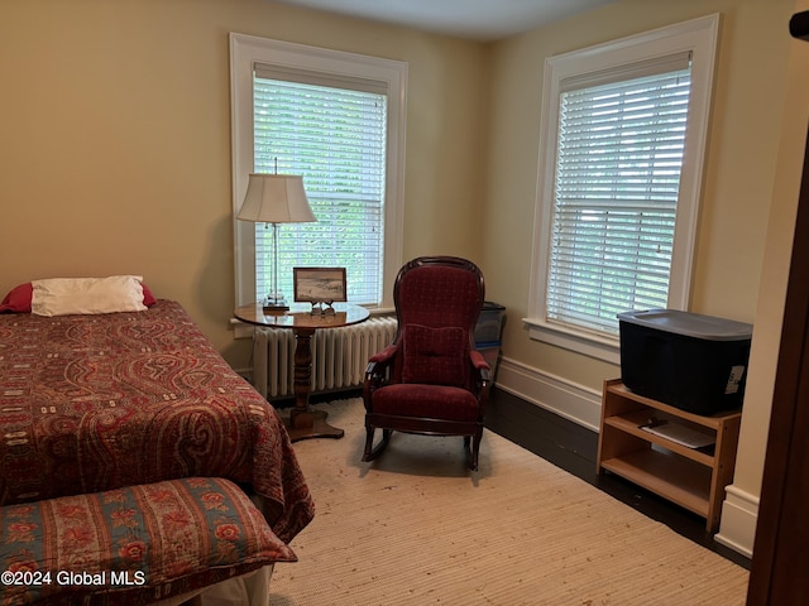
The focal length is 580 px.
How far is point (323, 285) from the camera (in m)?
3.473
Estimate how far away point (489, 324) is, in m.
4.324
